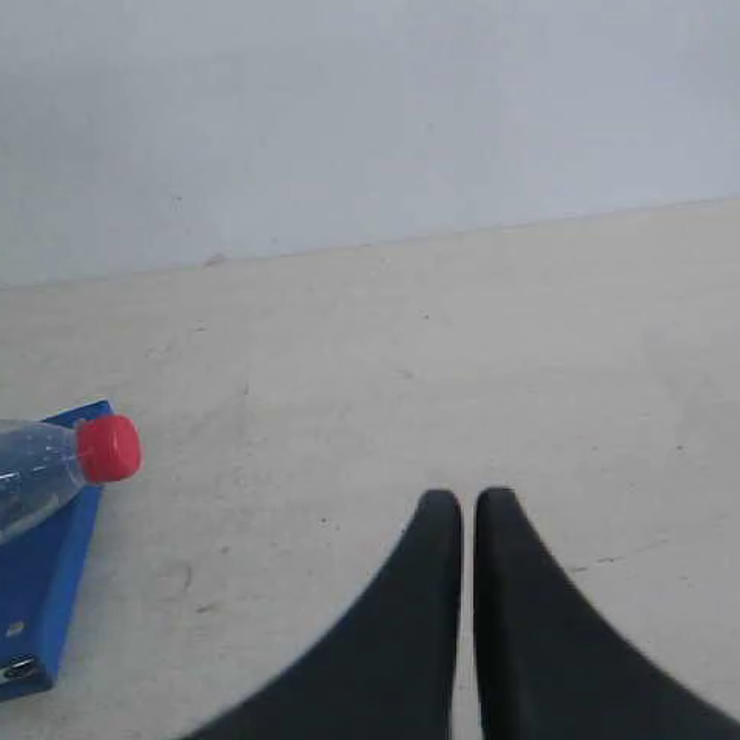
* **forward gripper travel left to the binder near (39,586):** 18.7 cm
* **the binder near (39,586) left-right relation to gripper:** left
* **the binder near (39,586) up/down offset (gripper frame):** 15.4 cm down
